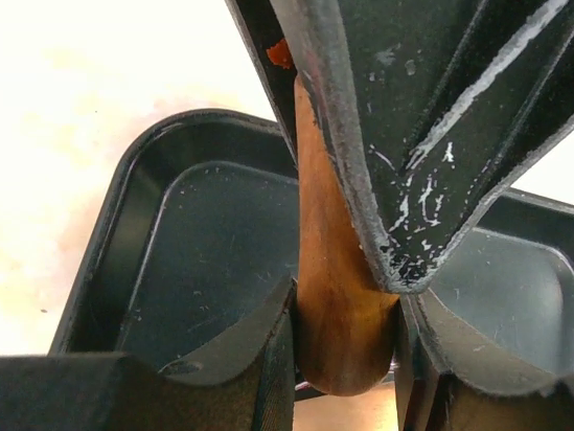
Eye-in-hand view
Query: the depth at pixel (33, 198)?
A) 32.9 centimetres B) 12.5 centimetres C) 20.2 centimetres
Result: C) 20.2 centimetres
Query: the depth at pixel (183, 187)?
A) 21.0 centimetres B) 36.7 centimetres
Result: A) 21.0 centimetres
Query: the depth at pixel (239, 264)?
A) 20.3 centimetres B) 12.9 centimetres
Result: A) 20.3 centimetres
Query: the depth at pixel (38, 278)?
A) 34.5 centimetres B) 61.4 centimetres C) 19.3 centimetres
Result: C) 19.3 centimetres
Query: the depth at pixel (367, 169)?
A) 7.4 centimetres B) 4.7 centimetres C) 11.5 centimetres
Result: A) 7.4 centimetres
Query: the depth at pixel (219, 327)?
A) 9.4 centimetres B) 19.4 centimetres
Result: B) 19.4 centimetres
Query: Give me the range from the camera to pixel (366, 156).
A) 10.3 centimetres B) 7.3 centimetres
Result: B) 7.3 centimetres
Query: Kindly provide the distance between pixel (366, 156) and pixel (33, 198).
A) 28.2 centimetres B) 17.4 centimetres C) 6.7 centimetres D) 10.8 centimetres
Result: B) 17.4 centimetres
